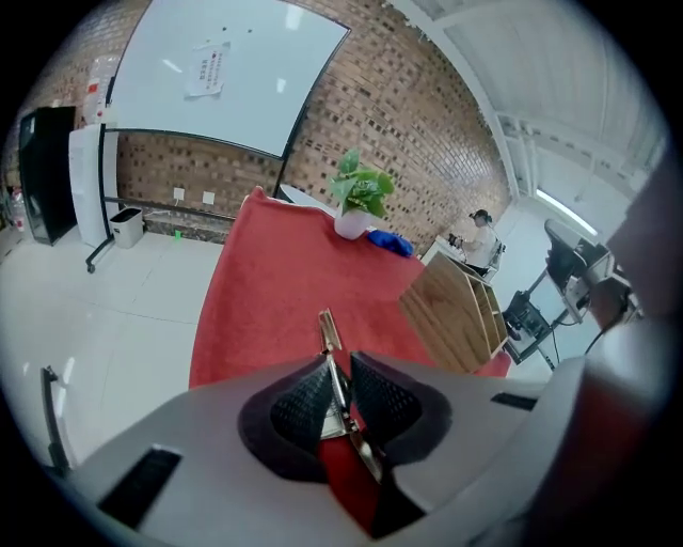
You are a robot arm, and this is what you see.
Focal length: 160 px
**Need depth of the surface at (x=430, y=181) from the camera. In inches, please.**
Its depth is about 68.2 in.

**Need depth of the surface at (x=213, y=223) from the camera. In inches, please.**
Its depth is about 49.2 in.

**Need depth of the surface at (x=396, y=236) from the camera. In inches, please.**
Its depth is about 21.5 in.

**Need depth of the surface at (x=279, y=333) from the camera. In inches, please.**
Its depth is about 6.8 in.

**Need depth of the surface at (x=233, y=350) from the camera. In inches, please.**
Its depth is about 5.3 in.

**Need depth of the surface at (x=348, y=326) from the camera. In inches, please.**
Its depth is about 9.0 in.

